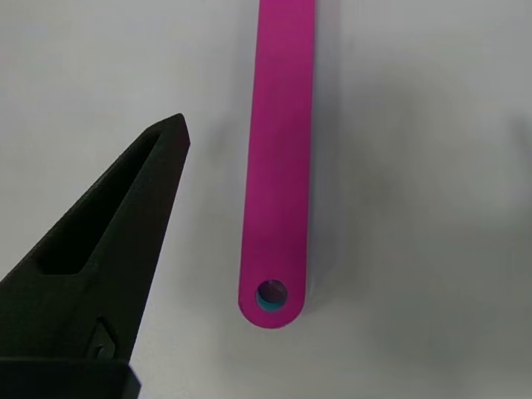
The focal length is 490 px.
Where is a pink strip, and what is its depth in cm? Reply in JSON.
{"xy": [278, 150], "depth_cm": 15.5}
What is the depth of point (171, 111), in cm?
17.3
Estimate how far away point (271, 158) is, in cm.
15.4
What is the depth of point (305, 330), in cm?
15.1
